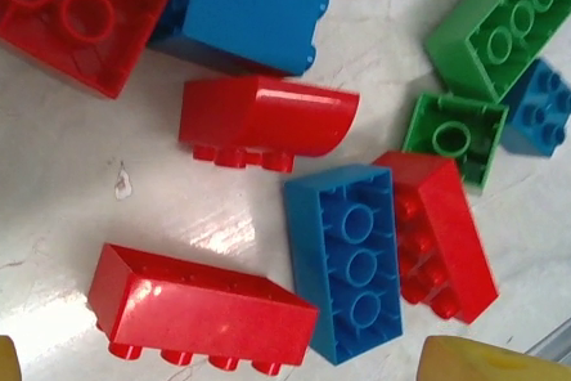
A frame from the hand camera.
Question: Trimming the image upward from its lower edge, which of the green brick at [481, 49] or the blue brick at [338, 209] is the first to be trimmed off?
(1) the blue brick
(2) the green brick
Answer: (1)

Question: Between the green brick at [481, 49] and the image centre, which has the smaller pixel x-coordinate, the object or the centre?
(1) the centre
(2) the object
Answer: (1)

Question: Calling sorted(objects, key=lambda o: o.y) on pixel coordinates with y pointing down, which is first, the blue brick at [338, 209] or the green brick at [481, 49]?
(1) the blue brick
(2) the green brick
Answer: (2)

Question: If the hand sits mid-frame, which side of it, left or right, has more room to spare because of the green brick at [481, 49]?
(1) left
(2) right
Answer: (1)

